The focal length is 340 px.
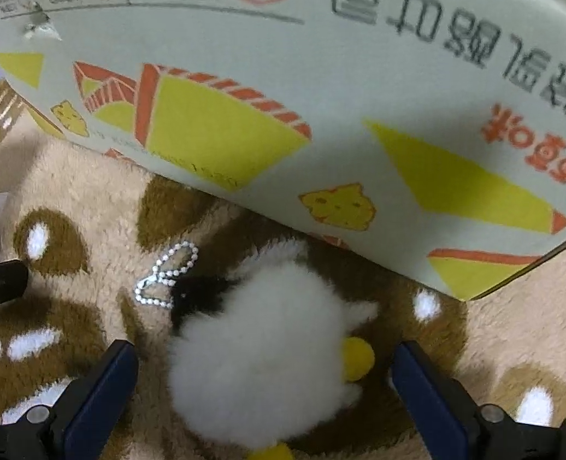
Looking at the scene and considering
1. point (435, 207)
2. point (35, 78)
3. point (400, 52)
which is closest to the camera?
point (400, 52)

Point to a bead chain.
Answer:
(143,300)

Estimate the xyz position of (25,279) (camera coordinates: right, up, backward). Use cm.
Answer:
(-12.5, -2.2, -12.8)

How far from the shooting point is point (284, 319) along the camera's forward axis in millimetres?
88

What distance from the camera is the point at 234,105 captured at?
81 mm

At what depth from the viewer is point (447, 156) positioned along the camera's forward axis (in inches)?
2.56

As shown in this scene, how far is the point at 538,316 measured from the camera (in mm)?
122

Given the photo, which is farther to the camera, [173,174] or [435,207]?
[173,174]

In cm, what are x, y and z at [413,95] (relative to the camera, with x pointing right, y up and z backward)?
(2.4, 2.5, -5.6)

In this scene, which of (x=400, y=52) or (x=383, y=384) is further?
(x=383, y=384)

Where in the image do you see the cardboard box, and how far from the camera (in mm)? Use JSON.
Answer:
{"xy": [321, 79], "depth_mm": 63}

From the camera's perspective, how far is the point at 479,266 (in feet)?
0.309

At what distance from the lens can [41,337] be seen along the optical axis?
11.9cm

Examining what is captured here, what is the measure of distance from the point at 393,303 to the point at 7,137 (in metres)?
0.275

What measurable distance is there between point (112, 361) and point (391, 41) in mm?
108

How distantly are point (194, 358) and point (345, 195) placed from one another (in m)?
0.062

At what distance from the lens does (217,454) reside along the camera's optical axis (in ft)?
0.350

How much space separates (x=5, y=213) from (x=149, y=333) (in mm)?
123

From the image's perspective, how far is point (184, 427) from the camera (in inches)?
4.34
